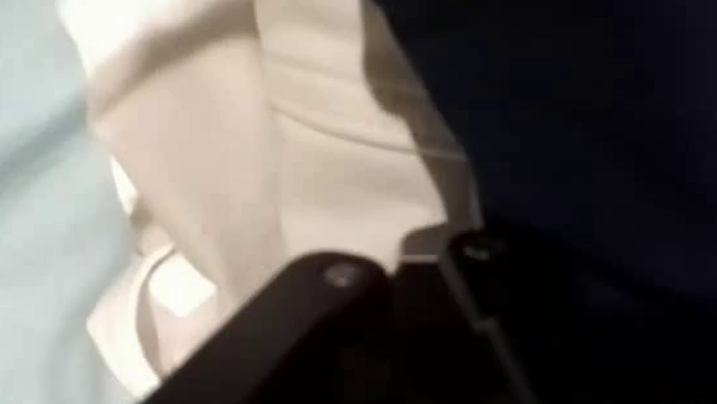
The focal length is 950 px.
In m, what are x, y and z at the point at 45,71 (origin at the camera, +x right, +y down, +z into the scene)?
(-0.088, -0.037, 0.277)

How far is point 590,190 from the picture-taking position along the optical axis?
117mm

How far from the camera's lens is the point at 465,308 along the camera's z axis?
114mm

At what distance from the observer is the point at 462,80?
124 mm

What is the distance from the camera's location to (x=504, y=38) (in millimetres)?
119

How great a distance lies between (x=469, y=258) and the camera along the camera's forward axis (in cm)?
12.5

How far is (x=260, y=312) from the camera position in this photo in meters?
0.115

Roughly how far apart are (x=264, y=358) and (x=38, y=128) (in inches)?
7.83

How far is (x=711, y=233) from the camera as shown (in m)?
0.111

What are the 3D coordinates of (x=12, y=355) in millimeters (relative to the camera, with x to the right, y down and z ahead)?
(-104, 46, 307)

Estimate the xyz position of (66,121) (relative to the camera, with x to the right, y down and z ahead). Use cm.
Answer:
(-8.3, -2.4, 28.2)

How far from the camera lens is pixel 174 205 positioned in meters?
0.196

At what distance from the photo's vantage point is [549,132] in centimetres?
11.9
